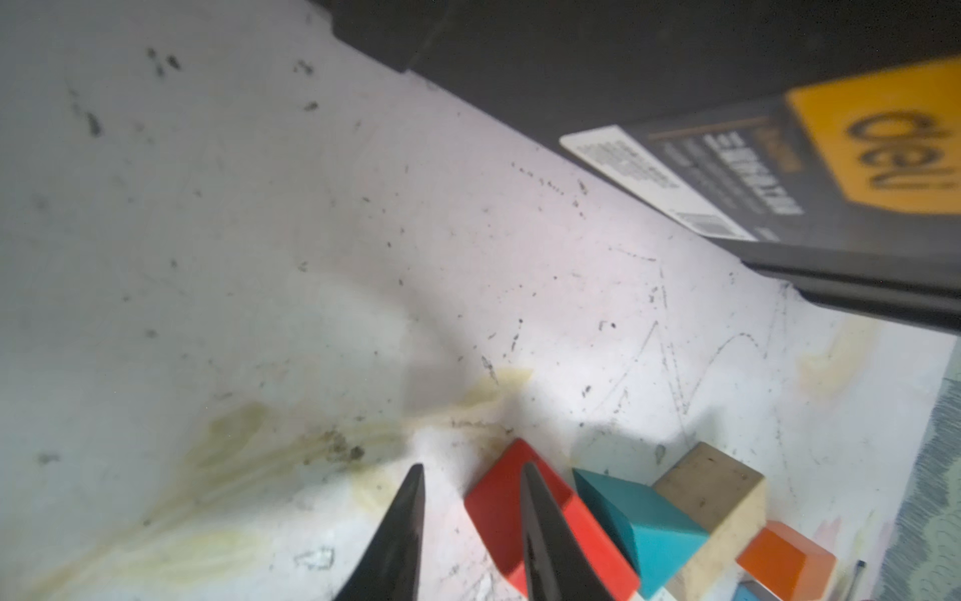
(1) need to line the fingers up with the black toolbox @ x=676, y=62, which way, left or right?
Solution: I'm going with right.
(2) Test item: indicate whether the white barcode sticker @ x=650, y=183 is located left or right of the gripper.
Solution: It's right for the white barcode sticker @ x=650, y=183.
(3) How far ahead, along the approach direction, is the white barcode sticker @ x=650, y=183 from the gripper fingers?
Solution: Estimated 3.8cm.
